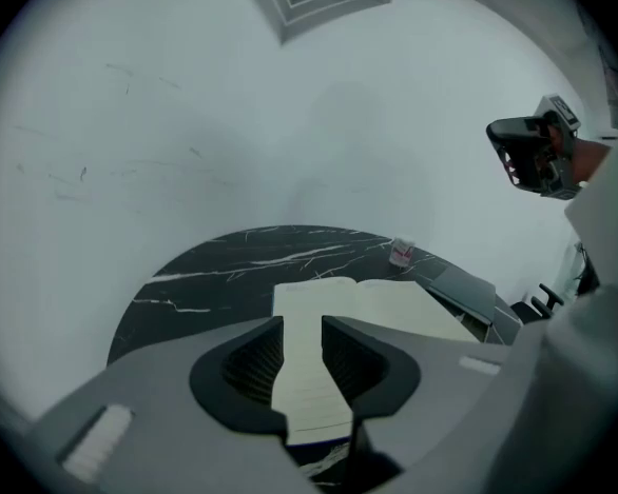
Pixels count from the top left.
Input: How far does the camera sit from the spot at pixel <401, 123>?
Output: 484mm
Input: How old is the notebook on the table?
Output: The photo can't show its age.
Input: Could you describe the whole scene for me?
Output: A wide, round-edged camera view looks past dark gripper jaws toward a black table with white marble-like veins, set against a pale, scuffed wall. An open notebook lies on the table, with a small can and a gray flat object nearby. On the right, a hand holds up a dark device.
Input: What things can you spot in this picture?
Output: I can see an open notebook, a small can, a gray flat object like a closed laptop or folder, a dark table with white veins, a pale wall, gripper jaws, and a hand holding a dark device.
